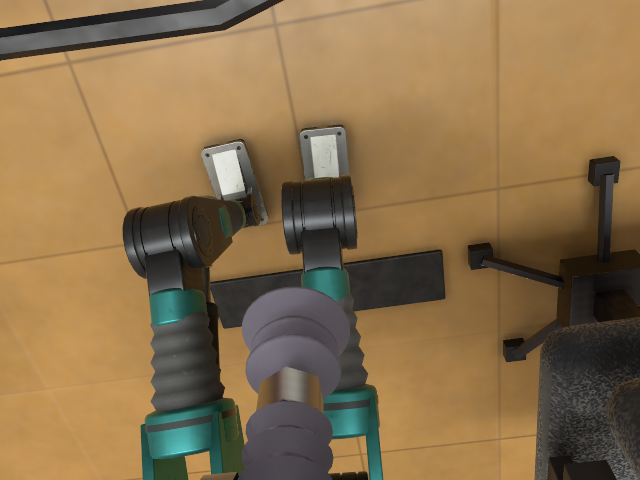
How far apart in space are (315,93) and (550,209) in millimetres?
572

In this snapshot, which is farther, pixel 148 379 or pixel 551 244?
pixel 148 379

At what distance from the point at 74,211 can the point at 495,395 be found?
3.803ft

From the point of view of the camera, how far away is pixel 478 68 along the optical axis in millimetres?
1017

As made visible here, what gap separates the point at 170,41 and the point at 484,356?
3.430 ft

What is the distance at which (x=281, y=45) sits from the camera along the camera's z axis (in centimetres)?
99.7

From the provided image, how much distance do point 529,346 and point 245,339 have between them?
4.270 feet

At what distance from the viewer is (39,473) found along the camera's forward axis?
1.615 meters

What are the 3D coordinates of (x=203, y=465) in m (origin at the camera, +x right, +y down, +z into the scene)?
(-0.349, 0.675, 1.594)

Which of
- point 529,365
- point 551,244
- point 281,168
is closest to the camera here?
point 281,168

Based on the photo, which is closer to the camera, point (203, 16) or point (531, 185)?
point (203, 16)

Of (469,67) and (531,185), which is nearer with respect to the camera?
(469,67)

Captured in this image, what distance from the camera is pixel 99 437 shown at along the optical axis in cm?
153.4

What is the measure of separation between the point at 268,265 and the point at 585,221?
2.355 ft

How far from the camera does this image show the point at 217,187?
1.116 metres

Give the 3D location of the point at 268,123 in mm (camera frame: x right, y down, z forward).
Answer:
(-104, -235, 1072)

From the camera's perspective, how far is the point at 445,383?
1424 millimetres

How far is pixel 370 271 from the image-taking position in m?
1.233

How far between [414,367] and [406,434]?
0.840 ft

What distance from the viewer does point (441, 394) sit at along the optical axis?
1.444 metres

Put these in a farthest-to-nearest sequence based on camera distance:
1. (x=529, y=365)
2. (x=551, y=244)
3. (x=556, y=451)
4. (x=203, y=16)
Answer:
1. (x=529, y=365)
2. (x=551, y=244)
3. (x=556, y=451)
4. (x=203, y=16)

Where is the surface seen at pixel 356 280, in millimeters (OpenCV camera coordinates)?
(85, 95, 1246)

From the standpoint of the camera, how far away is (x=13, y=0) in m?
0.961
